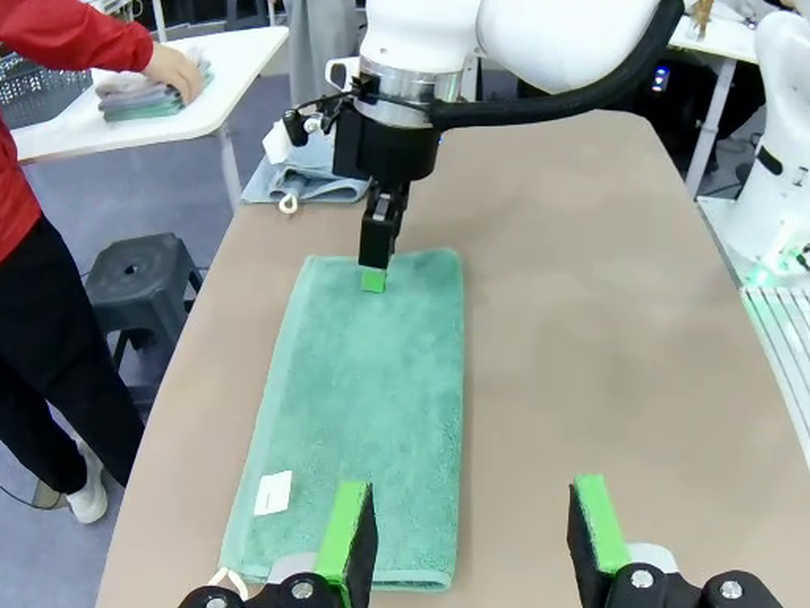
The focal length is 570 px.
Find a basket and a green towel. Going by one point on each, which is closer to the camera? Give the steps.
Basket: pixel (33, 92), depth ~ 86.9 cm
Green towel: pixel (363, 395), depth ~ 49.1 cm
Comparison: 49.1 < 86.9
Closer: green towel
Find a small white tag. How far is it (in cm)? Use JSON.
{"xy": [275, 487], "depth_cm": 42.6}
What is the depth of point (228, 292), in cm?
57.2
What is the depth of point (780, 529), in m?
0.419
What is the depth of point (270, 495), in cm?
42.1
